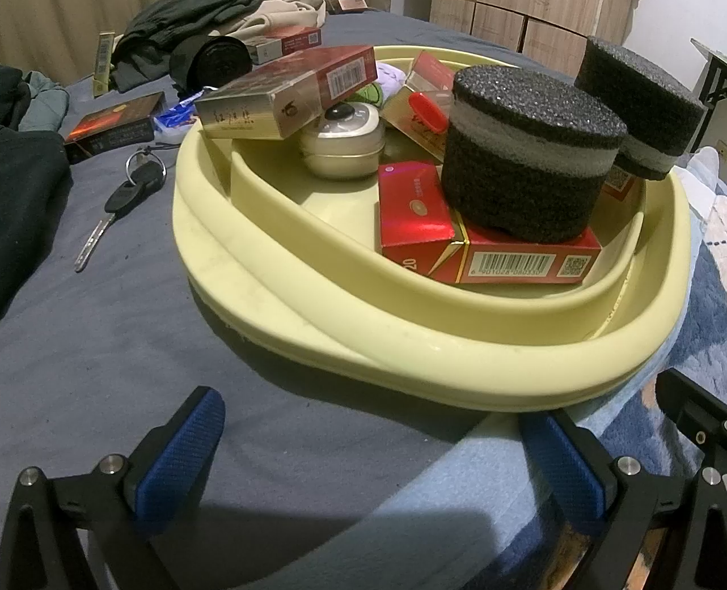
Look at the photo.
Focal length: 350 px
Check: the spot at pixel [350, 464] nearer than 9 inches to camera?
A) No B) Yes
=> B)
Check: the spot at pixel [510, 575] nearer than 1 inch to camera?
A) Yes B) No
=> B)
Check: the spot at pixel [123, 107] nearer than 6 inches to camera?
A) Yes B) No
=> B)
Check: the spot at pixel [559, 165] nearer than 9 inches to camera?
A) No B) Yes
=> B)
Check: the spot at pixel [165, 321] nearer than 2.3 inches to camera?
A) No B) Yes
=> A)
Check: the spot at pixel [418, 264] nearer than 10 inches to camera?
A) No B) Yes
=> B)
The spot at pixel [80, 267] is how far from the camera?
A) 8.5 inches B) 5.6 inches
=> B)
